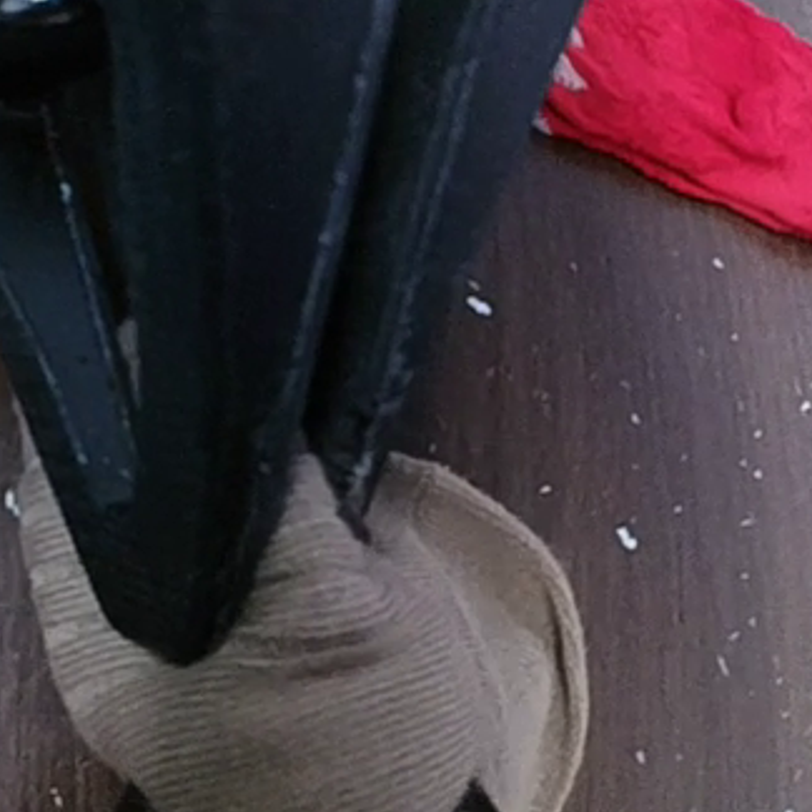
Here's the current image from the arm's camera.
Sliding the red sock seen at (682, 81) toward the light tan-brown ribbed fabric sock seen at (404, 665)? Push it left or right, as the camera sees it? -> Left.
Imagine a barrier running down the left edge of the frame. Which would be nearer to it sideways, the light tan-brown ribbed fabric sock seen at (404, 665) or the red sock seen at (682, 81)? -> The light tan-brown ribbed fabric sock.
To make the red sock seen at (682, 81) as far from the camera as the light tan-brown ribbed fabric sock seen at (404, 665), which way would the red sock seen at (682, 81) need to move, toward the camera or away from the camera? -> Toward the camera.
